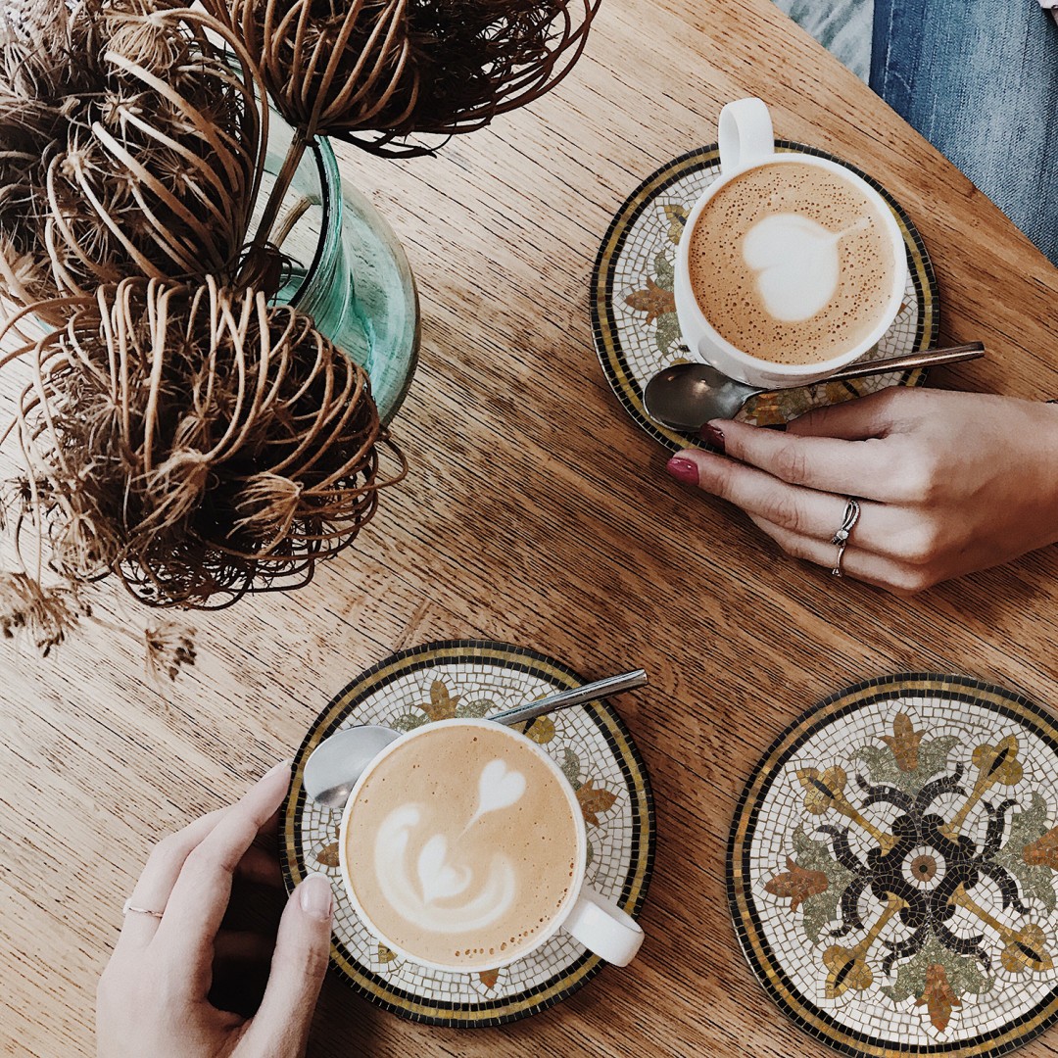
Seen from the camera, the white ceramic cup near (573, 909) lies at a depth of fifty centimetres.
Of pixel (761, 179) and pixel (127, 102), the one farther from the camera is pixel (761, 179).
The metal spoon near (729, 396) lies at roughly fifty-four centimetres from the camera.
